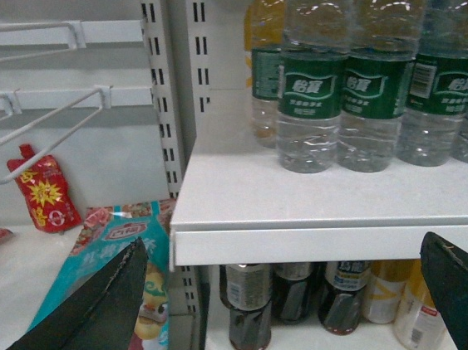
**Question:** In this image, how far are the gripper's fingertips from the bottle at 317,32, in metres? Number only.
**Answer:** 0.244

